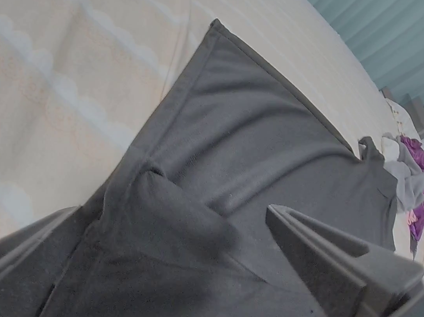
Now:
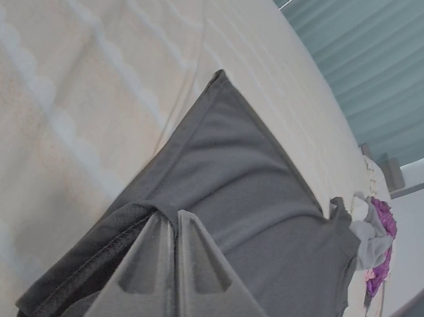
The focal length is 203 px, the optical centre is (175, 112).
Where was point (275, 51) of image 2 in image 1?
[271, 2]
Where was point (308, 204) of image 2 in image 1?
[336, 143]
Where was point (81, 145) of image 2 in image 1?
[84, 102]
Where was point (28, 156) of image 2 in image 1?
[35, 120]
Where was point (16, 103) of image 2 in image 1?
[17, 76]
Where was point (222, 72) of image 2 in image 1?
[216, 21]
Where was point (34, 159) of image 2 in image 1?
[41, 121]
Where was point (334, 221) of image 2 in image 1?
[366, 161]
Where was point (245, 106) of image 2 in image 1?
[248, 52]
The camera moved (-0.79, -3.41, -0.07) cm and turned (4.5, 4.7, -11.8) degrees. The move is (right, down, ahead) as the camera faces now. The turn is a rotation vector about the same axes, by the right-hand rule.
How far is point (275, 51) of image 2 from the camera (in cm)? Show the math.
Match in image 1: (271, 2)
Lens distortion: too large to triangulate
Depth: about 51.0 cm
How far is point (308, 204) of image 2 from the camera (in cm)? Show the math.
Match in image 1: (336, 143)
Lens distortion: too large to triangulate
Depth: about 28.8 cm
